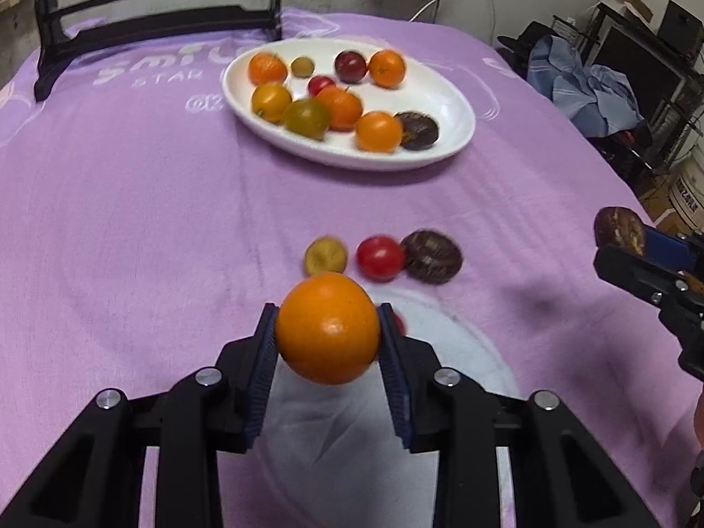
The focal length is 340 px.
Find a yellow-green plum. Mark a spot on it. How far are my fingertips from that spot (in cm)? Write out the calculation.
Where the fingertips would meet: at (325, 319), depth ~ 13.1 cm
Yellow-green plum: at (325, 255), depth ~ 19.1 cm
Ahead = object depth - fingertip depth = 19.1 - 13.1 = 6.0 cm
Right of the fingertips ~ 0.0 cm
Down from the fingertips ~ -2.1 cm
Straight-line distance = sqrt(ahead**2 + right**2 + down**2) = sqrt(6.0**2 + 0.0**2 + (-2.1)**2) = 6.4 cm
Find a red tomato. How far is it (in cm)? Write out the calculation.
Position in the image: (380, 258)
Opposite edges: (355, 258), (406, 258)
Size in the image = 406 - 355 = 51 px
Actual size ~ 3.1 cm
Depth = focal length * actual size / size in the image = 340 * 3.1 / 51 = 20.7 cm
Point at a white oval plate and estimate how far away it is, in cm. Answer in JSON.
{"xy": [441, 155], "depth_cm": 25.1}
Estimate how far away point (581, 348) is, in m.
0.191
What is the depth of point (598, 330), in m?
0.201
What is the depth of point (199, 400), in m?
0.067
